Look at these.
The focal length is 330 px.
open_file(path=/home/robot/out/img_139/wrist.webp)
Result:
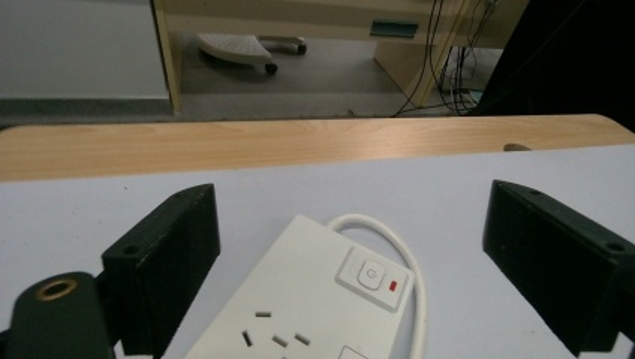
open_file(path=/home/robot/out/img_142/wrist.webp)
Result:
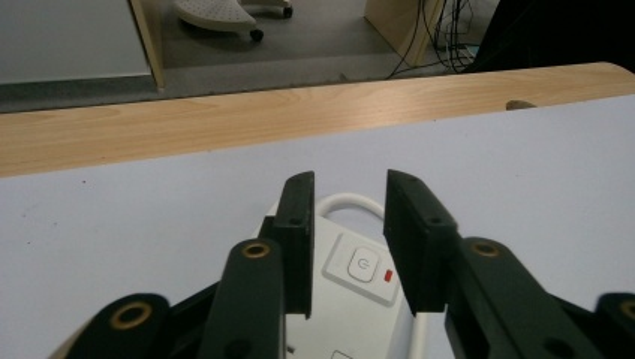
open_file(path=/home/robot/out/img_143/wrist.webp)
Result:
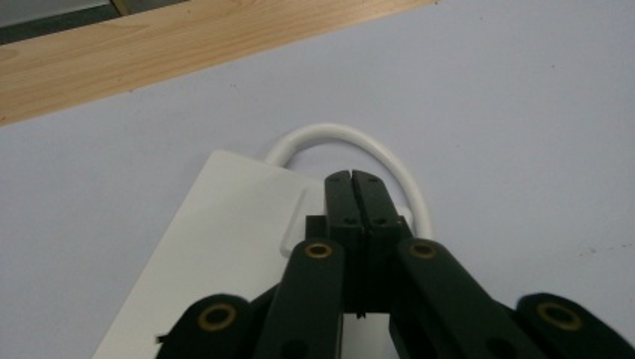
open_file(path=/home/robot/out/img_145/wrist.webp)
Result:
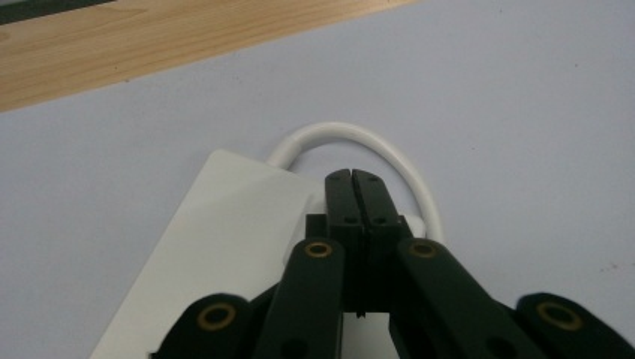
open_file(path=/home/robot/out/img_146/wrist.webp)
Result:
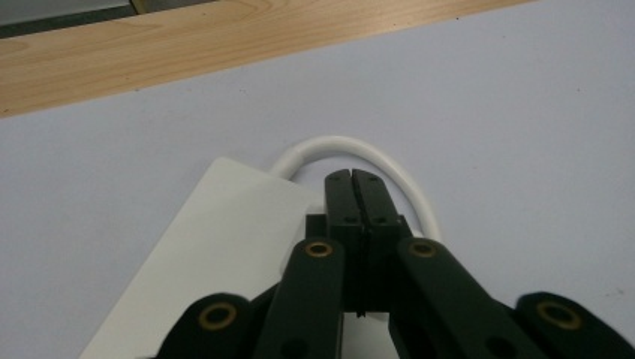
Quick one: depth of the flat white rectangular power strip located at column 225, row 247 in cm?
approx. 11.0cm
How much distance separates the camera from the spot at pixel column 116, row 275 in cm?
approx. 12.9cm
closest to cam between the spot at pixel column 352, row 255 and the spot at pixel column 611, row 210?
the spot at pixel column 352, row 255
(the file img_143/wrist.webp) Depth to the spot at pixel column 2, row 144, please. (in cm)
approx. 16.4cm
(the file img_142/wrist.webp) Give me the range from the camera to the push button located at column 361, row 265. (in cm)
approx. 16.7cm
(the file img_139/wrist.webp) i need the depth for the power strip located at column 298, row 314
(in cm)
approx. 16.9cm
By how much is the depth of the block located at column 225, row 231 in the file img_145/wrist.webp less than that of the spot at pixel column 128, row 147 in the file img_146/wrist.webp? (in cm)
4.6cm
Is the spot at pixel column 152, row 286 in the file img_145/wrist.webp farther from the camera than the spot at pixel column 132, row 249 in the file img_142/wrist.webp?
no
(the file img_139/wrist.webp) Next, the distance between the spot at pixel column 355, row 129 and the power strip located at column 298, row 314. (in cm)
approx. 25.5cm
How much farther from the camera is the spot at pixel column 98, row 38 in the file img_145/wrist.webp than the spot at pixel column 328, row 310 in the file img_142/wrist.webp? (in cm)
5.8cm
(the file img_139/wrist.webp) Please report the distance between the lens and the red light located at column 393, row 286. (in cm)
approx. 18.7cm
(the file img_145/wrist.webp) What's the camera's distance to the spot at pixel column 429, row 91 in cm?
approx. 17.3cm
